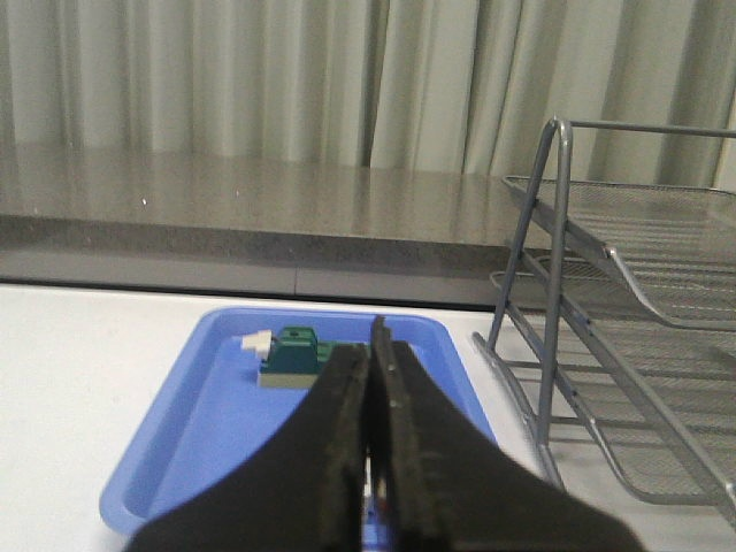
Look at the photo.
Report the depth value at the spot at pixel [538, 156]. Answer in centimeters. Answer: 49.4
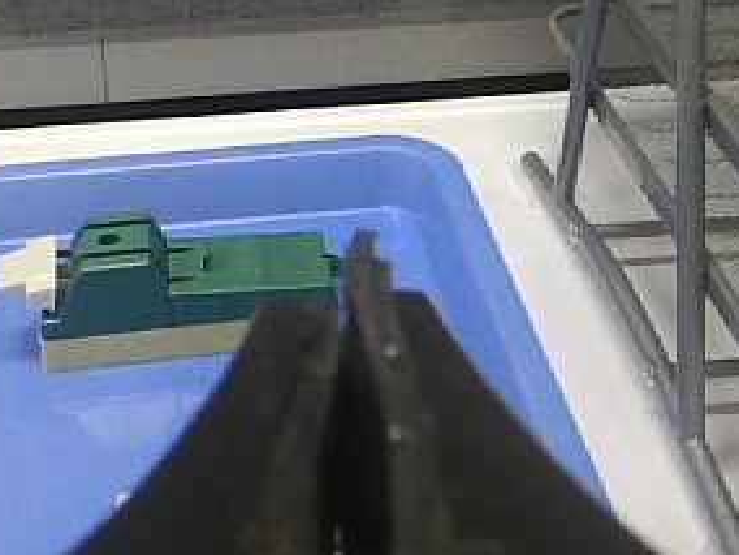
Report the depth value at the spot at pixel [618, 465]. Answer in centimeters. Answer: 48.7
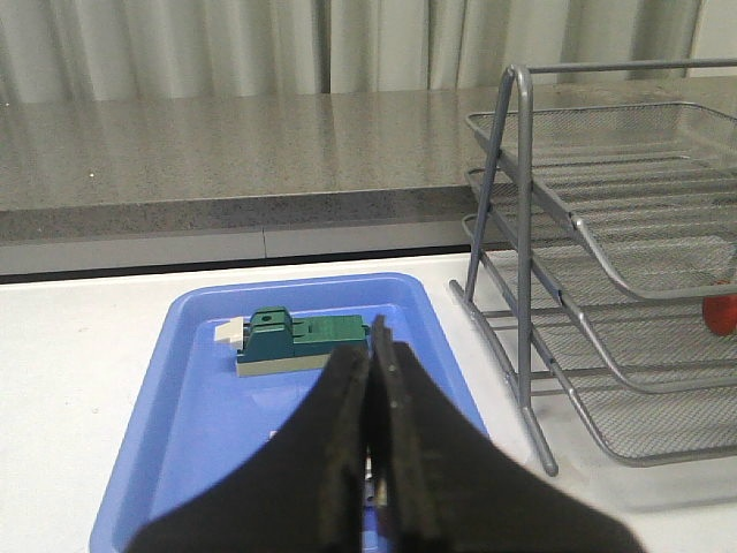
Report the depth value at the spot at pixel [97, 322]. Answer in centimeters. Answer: 60.6
